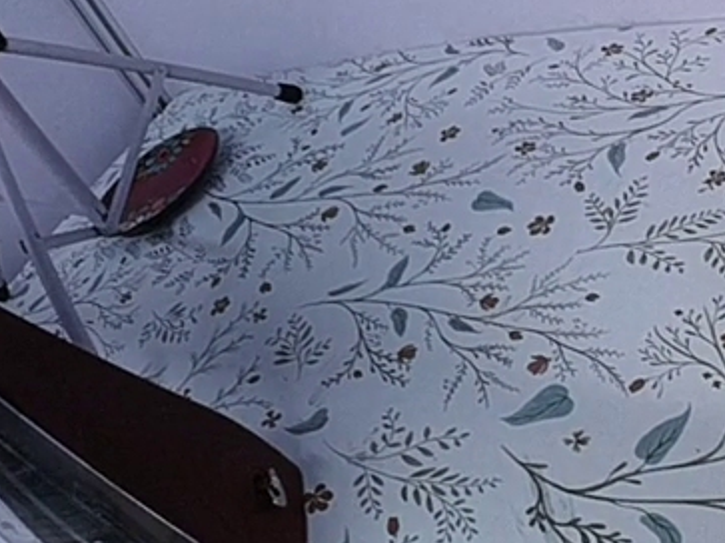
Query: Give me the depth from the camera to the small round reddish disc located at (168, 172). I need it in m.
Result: 0.695
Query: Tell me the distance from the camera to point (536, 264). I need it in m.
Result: 0.372
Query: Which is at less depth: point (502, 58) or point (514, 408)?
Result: point (514, 408)
